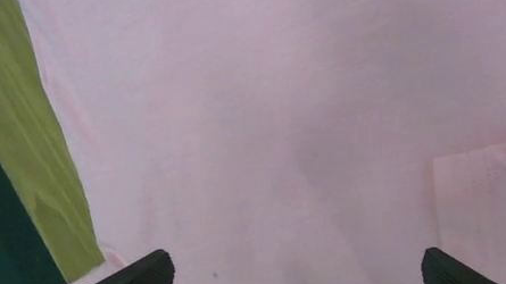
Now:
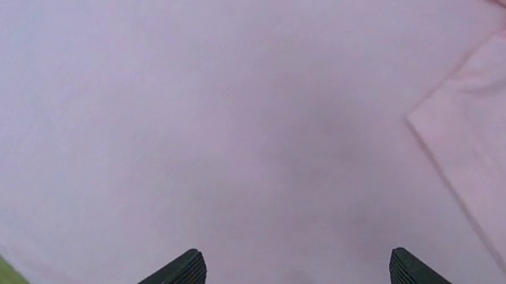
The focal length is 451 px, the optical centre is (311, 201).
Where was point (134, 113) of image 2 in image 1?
[444, 143]
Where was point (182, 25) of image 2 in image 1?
out of view
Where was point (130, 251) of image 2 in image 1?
out of view
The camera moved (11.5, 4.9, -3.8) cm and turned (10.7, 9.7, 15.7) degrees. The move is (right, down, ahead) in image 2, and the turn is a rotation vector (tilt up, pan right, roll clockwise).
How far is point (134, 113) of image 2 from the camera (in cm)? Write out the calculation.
Same point in image 1: (444, 143)
Lens distortion: small
With the camera's turn undone = (444, 143) rotated by (-10.7, -9.7, -15.7) degrees = (356, 205)
Disparity in x = 356 − 134 = 222 px
Pixels from centre = 356 − 311 = 45 px
Depth = (focal length × move right − pixels from centre × move ahead) ÷ disparity = (451 × 11.5 − 45 × (-3.8)) ÷ 222 = (5186.5 − (-171)) ÷ 222 = 5357.5 ÷ 222 = 24.1 cm
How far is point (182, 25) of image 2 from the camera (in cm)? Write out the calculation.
Same point in image 1: out of view, so can't triangulate
Estimated depth ≈ 23.0 cm
